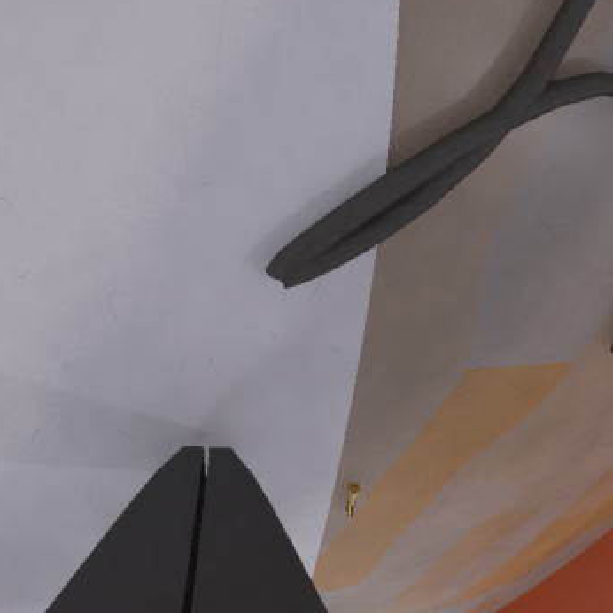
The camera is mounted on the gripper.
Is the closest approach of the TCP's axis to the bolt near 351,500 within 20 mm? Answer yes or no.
no

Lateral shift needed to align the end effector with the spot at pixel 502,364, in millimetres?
Close to 87 mm to the right.

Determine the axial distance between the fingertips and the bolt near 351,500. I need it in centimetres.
That'd be 2.3 cm.

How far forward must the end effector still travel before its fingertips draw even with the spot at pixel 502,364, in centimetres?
About 1.7 cm.

